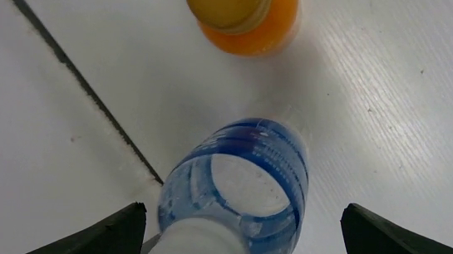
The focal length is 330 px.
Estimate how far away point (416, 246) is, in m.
0.09
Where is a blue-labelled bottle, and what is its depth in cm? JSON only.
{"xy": [232, 200], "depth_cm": 11.6}
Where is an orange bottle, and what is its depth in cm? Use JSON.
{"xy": [241, 1], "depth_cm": 14.5}
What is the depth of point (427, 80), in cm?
24.6
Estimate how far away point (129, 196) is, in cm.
32.0
